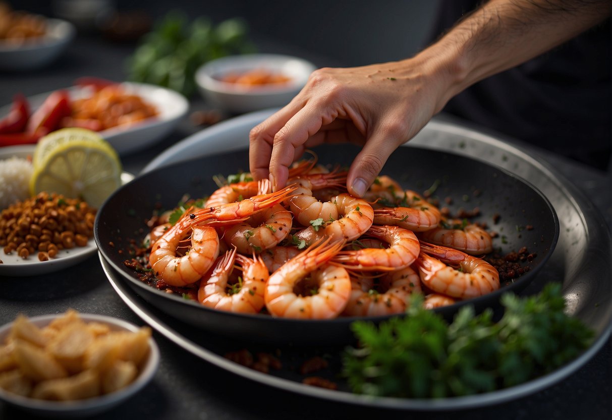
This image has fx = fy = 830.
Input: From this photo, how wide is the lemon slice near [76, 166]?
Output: 7.4 cm
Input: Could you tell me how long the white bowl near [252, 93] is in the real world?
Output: 13.7 cm
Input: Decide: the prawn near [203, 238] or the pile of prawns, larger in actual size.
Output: The pile of prawns
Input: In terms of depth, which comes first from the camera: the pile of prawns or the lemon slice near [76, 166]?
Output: The pile of prawns
